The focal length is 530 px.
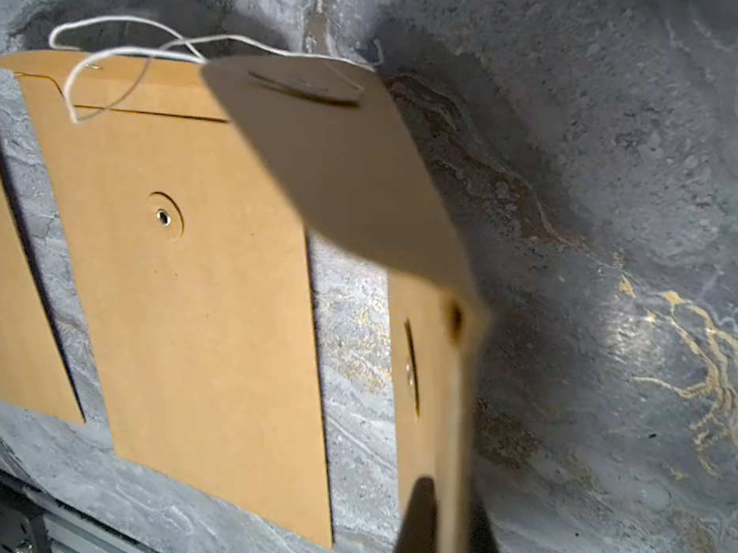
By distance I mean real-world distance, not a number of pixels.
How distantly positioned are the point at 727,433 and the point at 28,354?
0.421 m

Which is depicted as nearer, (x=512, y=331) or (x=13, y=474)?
(x=512, y=331)

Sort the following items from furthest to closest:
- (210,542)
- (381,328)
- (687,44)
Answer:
(210,542)
(381,328)
(687,44)

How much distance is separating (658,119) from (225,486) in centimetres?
31.2

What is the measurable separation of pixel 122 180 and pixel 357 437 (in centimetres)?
17.2

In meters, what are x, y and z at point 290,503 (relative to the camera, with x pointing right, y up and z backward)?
(-0.041, -0.118, -0.327)

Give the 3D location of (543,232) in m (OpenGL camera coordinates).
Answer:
(0.065, 0.016, -0.187)

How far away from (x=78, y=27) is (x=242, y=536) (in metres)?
0.290

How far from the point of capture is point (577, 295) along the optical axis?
0.190 m

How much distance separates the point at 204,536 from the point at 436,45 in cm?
34.1

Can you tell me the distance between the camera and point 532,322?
0.204 metres

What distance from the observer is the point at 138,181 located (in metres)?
0.285

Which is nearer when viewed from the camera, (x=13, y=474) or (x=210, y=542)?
(x=210, y=542)

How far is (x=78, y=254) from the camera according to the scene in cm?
33.9

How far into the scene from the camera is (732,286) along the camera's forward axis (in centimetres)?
16.0

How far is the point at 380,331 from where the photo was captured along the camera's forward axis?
0.247m

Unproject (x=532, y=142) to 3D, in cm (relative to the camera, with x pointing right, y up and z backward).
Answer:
(5.8, 4.4, -17.6)

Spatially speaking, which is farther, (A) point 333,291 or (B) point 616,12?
(A) point 333,291

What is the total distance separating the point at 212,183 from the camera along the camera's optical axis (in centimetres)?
25.9

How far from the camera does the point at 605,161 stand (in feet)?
0.542

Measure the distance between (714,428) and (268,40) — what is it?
0.222 metres

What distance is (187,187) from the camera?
0.882ft

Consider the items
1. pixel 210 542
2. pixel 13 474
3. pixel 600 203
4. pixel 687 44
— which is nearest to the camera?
pixel 687 44
